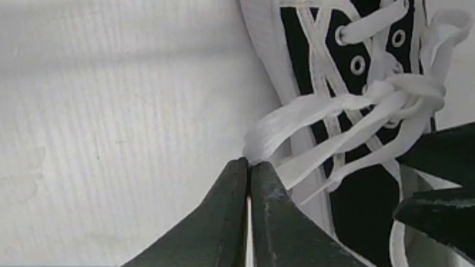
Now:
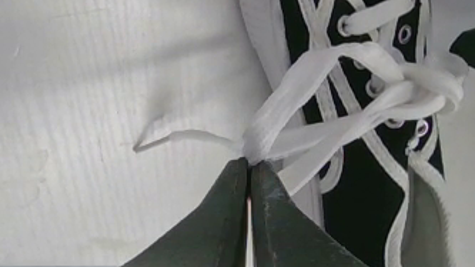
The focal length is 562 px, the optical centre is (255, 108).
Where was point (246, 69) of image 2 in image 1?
[238, 70]
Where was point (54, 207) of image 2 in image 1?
[52, 203]
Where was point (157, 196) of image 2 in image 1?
[152, 193]
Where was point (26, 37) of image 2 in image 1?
[24, 39]
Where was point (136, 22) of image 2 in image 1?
[130, 24]
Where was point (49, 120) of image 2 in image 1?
[46, 119]
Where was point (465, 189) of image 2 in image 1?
hidden
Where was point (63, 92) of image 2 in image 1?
[60, 91]
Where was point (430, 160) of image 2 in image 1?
moved
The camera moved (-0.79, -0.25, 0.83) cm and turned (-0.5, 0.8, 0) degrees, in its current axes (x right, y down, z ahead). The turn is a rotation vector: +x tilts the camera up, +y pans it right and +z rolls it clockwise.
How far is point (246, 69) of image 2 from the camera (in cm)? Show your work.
In image 1: (238, 70)
Lens distortion: small
Without the rotation = (238, 70) rotated by (0.5, -0.8, 0) degrees = (230, 65)
Disparity in x = 230 − 246 = -16 px
Pixels from centre = 230 − 255 = -25 px
Depth = (focal length × move right − pixels from centre × move ahead) ÷ disparity = (562 × (-0.79) − (-25) × 0.83) ÷ (-16) = (-443.98 − (-20.75)) ÷ (-16) = -423.23 ÷ (-16) = 26.5 cm
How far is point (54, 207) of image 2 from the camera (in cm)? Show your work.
In image 1: (52, 203)
Lens distortion: small
Without the rotation = (52, 203) rotated by (0.5, -0.8, 0) degrees = (43, 198)
Disparity in x = 43 − 54 = -11 px
Pixels from centre = 43 − 255 = -212 px
Depth = (focal length × move right − pixels from centre × move ahead) ÷ disparity = (562 × (-0.79) − (-212) × 0.83) ÷ (-11) = (-443.98 − (-175.96)) ÷ (-11) = -268.02 ÷ (-11) = 24.4 cm
